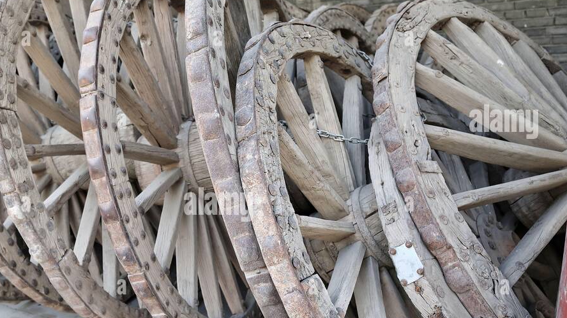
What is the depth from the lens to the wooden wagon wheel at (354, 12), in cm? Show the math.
Opposite edges: (337, 4), (364, 23)
Physical size parallel to the image plane ≈ 31.6 cm
Apparent size = √((364 − 337)² + (23 − 4)²) = 33 px
Focal length ≈ 570 px
Depth = focal length × physical size / apparent size = 570 × 31.6 / 33 = 545.8 cm
